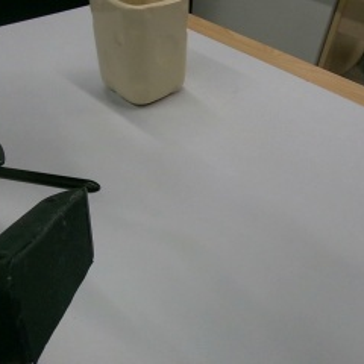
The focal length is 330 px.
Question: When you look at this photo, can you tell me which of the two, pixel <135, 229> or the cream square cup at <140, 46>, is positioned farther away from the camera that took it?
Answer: the cream square cup at <140, 46>

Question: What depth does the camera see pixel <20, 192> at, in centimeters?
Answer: 28.3 centimeters

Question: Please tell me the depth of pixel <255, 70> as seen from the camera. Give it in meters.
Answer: 0.448 meters

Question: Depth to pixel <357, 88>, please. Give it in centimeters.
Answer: 46.4 centimeters

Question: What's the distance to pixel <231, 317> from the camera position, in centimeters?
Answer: 21.1 centimeters

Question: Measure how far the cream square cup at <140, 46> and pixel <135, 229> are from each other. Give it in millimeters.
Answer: 179 millimeters

